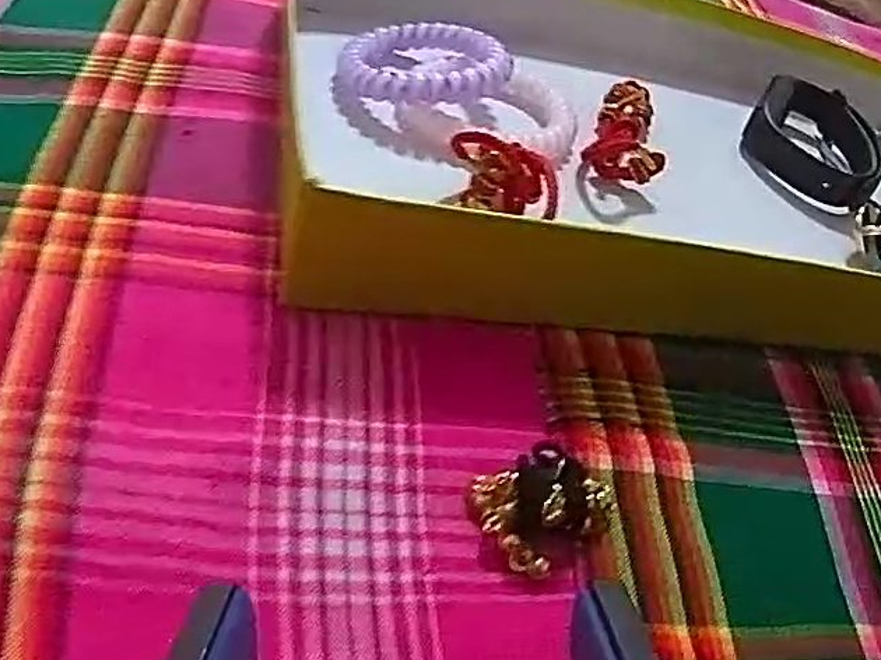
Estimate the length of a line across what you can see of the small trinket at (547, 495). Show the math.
Actual span: about 2.2 cm
Opposite edges: (496, 539), (582, 466)
Apparent span = sqrt((582 - 496)^2 + (539 - 466)^2) = 113 px
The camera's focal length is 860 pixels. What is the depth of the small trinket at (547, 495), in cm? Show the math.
Distance from the camera = focal length * actual span / apparent span = 860 * 2.2 / 113 = 16.7 cm
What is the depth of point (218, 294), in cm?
18.7
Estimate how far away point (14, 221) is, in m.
0.185
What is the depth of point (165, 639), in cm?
13.6
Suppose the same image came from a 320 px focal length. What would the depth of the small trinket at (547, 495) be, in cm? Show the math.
Distance from the camera = focal length * actual span / apparent span = 320 * 2.2 / 113 = 6.2 cm
